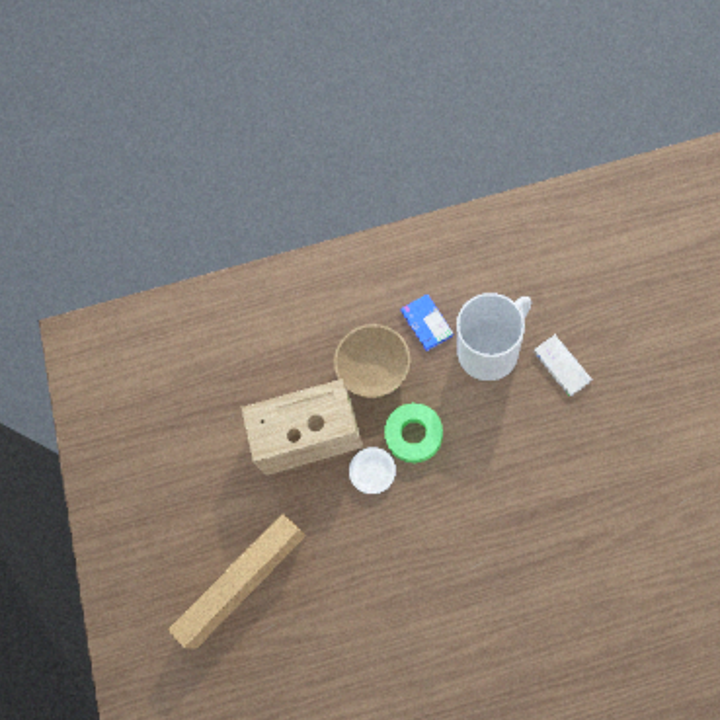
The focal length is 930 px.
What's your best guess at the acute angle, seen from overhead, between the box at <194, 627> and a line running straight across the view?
45 deg.

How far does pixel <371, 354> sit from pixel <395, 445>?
12.6 centimetres.

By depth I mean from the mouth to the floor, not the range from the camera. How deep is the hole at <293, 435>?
2.6 centimetres.

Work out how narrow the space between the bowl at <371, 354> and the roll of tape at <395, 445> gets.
2.1 centimetres.

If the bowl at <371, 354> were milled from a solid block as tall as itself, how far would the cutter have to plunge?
3.2 centimetres.

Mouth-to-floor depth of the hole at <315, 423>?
2.0 centimetres.

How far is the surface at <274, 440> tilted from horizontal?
0 deg.

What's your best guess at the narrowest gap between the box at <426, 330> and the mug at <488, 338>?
1.0 centimetres.

